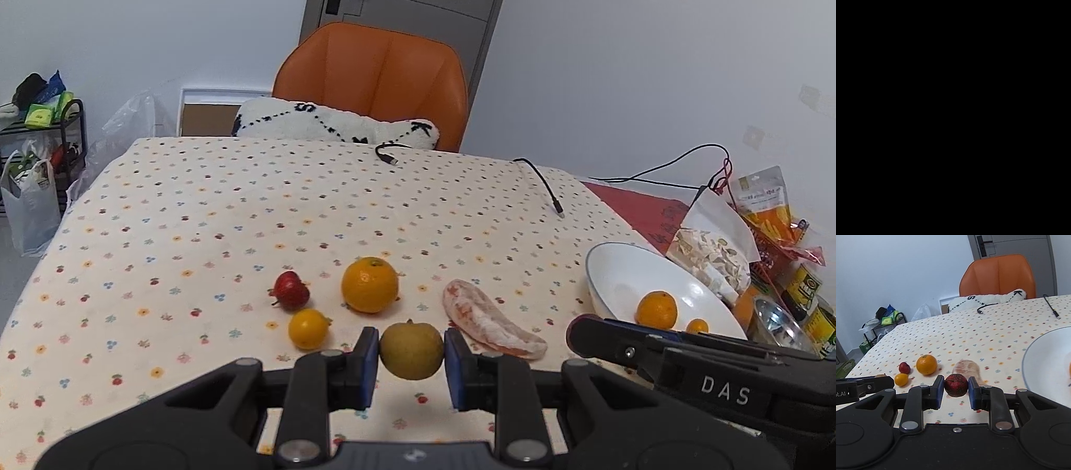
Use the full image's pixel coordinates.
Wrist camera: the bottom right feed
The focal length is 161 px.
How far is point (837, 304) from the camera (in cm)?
203.5
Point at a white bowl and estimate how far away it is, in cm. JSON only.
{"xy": [1049, 337], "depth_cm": 23.7}
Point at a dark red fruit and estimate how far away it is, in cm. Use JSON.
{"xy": [956, 385], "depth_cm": 12.6}
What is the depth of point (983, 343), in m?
0.343
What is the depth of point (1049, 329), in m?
0.319
